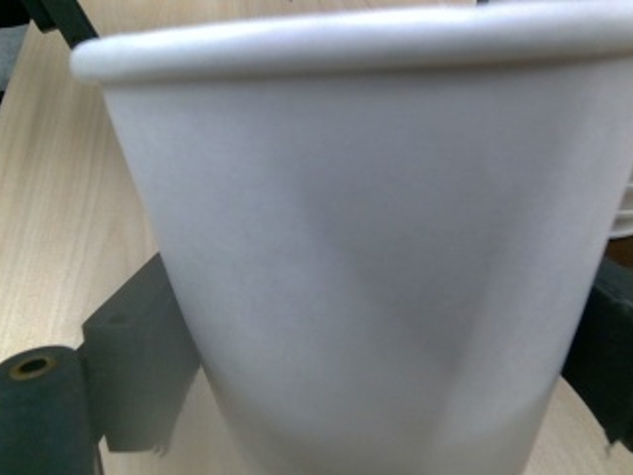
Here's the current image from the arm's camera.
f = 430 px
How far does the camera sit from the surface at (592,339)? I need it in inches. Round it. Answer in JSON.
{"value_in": 3}

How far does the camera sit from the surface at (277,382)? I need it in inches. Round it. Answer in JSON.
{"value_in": 3}

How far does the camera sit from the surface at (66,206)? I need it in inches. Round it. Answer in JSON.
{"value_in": 8}

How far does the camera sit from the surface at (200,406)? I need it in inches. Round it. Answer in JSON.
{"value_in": 6}

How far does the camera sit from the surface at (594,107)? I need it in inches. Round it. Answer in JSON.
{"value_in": 2}

